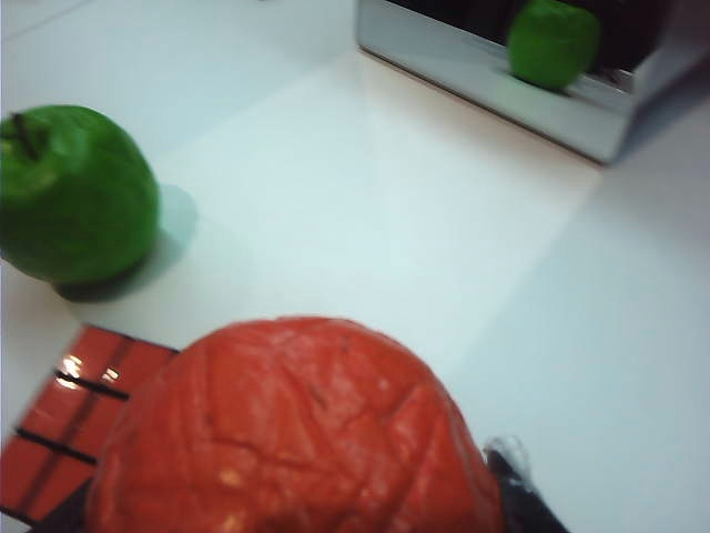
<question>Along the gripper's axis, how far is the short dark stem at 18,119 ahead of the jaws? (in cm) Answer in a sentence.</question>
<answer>Along where the gripper points, the separation between its tips and the short dark stem at 18,119 is 15.0 centimeters.</answer>
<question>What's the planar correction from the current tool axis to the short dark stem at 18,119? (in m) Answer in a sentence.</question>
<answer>To line the gripper up with the short dark stem at 18,119 in its own frame, it should move 0.140 meters left and 0.022 meters up.</answer>
